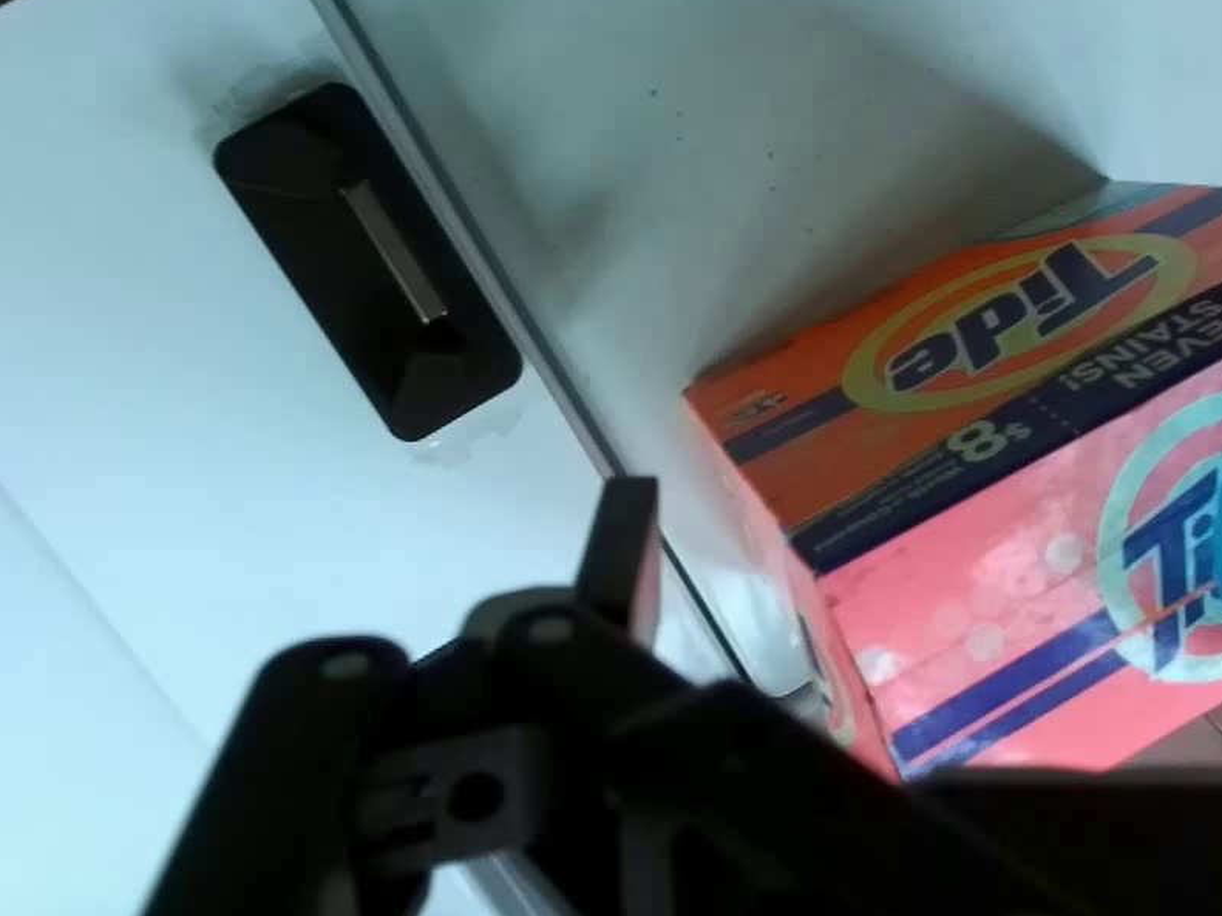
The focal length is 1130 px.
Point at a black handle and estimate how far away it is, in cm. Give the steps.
Location: (368, 266)
Edge pixels: (274, 112), (465, 414)
Size in pixels = √((465 - 274)² + (414 - 112)²) = 357 px
Actual size ≈ 13.5 cm
Depth = focal length × actual size / size in pixels = 1130 × 13.5 / 357 = 42.7 cm
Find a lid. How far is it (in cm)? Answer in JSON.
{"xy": [830, 19], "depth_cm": 48.6}
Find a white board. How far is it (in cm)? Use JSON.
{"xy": [136, 297], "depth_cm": 44.6}
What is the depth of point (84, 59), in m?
0.427
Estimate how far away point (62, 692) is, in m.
0.476
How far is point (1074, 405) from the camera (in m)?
0.308
